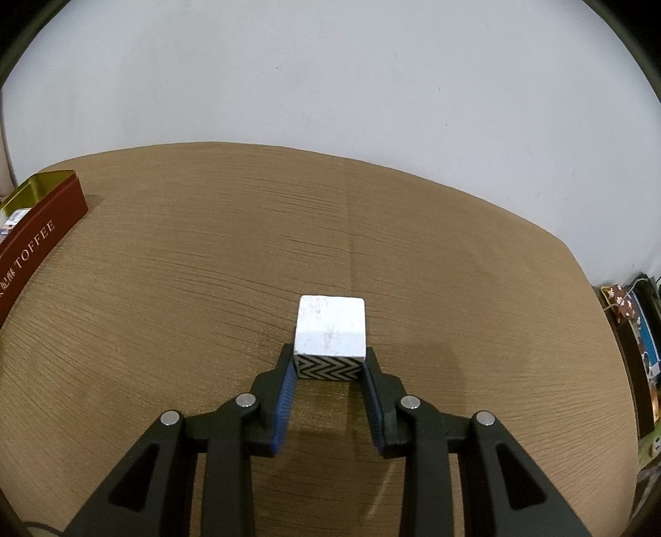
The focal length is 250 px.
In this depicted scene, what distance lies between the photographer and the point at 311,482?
9.1 centimetres

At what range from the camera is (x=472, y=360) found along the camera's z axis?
14.3cm

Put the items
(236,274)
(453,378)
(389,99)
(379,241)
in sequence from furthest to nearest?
1. (389,99)
2. (379,241)
3. (236,274)
4. (453,378)

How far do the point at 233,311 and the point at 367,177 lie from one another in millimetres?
214

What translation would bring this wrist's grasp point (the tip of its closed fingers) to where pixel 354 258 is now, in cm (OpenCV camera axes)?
(1.9, -5.4, 5.4)

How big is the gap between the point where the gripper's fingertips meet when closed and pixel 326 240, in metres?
0.09

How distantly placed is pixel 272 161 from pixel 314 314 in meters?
0.22

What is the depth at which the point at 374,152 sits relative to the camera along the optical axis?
1.016ft

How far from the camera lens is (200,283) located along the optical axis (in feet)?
0.49

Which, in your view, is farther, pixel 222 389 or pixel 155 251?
pixel 155 251

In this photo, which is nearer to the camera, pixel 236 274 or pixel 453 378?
pixel 453 378

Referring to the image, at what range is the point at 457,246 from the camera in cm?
21.7

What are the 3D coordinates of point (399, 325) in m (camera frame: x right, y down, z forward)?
(0.045, 0.027, 0.153)

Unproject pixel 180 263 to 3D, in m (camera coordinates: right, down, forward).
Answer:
(-0.102, -0.013, 0.156)

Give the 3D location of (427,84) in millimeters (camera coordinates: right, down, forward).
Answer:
(125, -246, 227)

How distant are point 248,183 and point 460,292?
216 mm

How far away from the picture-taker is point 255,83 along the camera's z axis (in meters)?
0.24

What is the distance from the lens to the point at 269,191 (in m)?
0.22

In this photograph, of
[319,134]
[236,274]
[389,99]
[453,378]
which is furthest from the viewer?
[319,134]

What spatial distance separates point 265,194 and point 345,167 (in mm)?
115

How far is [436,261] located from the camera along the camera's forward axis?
19.8cm

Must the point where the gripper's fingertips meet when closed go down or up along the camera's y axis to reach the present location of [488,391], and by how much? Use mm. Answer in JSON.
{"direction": "down", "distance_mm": 34}

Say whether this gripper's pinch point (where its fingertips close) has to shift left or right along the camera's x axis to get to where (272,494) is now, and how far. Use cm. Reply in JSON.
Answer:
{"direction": "left", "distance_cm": 2.6}

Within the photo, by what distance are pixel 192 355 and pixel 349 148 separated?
309mm

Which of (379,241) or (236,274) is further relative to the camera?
(379,241)

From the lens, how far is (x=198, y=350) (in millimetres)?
122

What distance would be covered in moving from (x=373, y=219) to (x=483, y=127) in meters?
0.24
